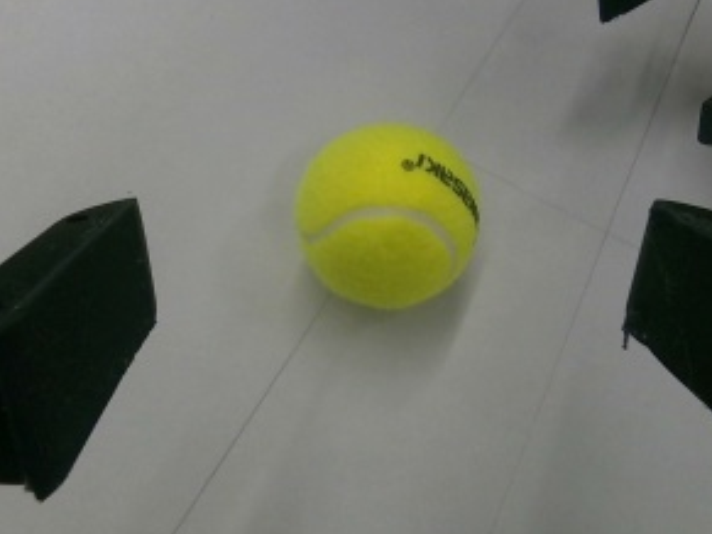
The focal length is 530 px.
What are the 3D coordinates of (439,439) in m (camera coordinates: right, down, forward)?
(0.030, 0.063, 0.193)

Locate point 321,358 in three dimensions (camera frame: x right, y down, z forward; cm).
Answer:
(-1.3, 3.5, 20.3)

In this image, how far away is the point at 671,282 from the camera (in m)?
0.08

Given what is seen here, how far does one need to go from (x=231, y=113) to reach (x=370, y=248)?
128 mm

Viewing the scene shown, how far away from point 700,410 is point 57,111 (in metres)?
0.31

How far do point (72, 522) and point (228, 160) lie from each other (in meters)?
0.15

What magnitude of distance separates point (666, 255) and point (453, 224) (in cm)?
9.1

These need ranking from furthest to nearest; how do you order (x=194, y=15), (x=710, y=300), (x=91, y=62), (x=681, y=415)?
(x=194, y=15)
(x=91, y=62)
(x=681, y=415)
(x=710, y=300)

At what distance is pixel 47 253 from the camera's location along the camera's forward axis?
0.241 feet

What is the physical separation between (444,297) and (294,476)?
0.301 feet

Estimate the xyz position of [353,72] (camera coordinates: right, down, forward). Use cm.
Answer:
(-0.1, -10.2, 27.9)

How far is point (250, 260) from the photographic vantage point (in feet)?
0.72

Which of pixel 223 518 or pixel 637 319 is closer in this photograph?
pixel 637 319

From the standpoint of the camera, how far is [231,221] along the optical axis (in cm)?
22.7

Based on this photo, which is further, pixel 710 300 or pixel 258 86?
pixel 258 86

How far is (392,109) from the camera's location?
0.27 meters

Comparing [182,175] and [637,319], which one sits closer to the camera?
[637,319]

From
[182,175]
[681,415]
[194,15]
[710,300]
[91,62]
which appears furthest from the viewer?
[194,15]

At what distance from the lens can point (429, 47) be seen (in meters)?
0.29

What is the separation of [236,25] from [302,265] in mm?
151

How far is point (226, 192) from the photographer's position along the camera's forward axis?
23.4cm

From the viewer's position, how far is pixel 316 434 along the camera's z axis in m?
0.19

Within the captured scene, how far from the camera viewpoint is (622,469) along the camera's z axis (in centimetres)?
19.5
